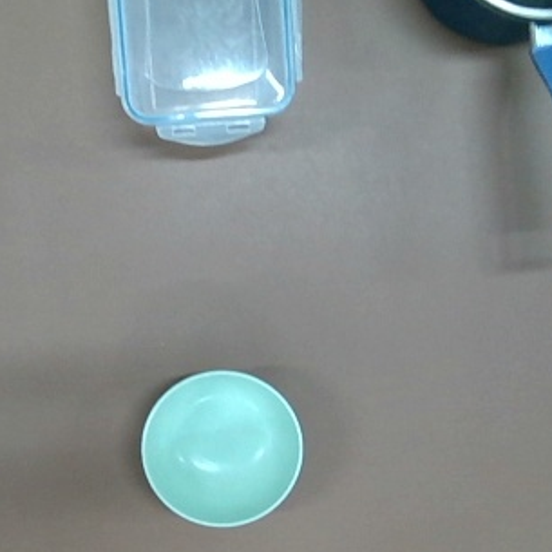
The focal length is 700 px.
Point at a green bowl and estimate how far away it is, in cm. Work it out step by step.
Pixel: (223, 435)
Opposite edges: (142, 448), (301, 448)
Size in pixels = 301 - 142 = 159 px
Physical size: about 13.7 cm
Depth = focal length * physical size / size in pixels = 700 * 13.7 / 159 = 60.3 cm
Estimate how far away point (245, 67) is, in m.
0.53
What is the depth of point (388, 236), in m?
0.60
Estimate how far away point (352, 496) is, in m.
0.64
